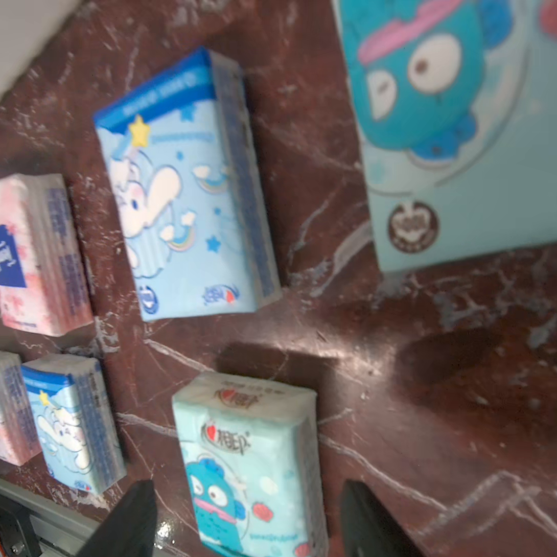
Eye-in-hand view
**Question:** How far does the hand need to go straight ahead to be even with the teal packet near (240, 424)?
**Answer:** The teal packet near (240, 424) is 29 mm ahead.

